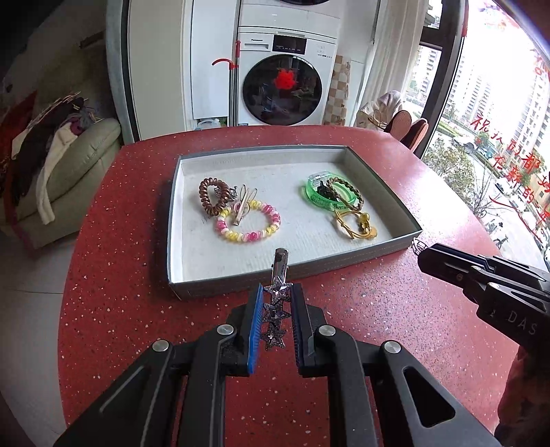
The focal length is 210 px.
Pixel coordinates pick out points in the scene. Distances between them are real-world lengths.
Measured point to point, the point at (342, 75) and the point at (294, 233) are 1441 mm apart.
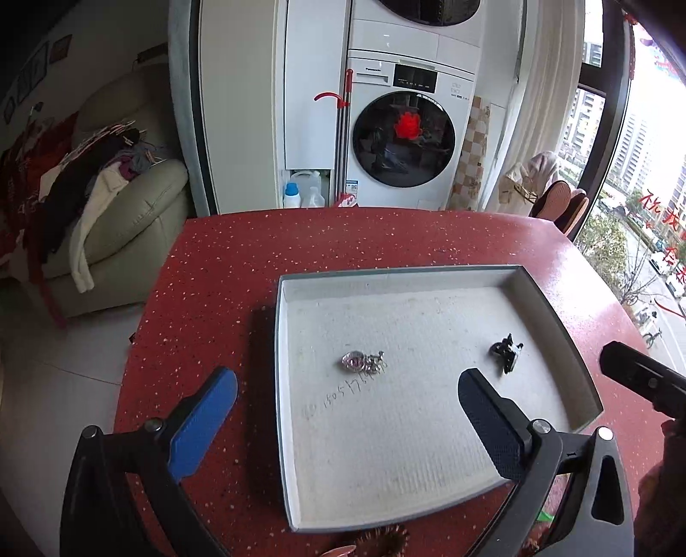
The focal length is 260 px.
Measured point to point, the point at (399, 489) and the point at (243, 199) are 1043 mm apart.
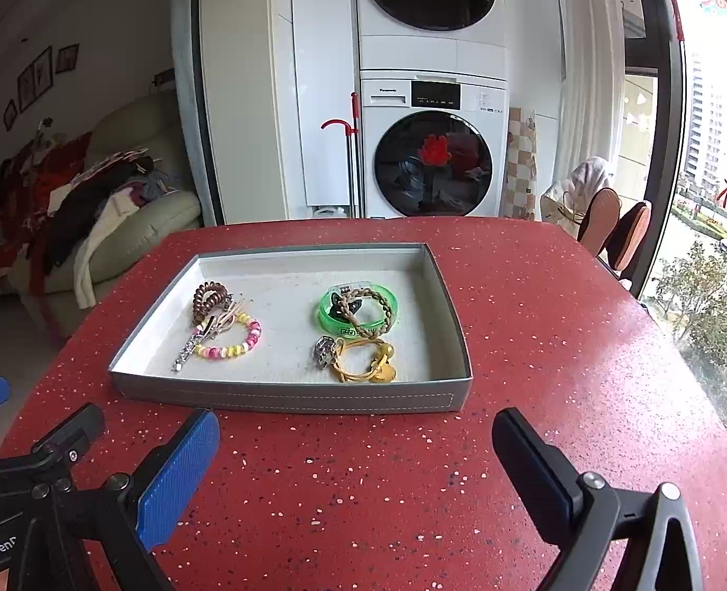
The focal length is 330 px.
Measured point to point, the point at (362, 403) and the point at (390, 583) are 121 mm apart.
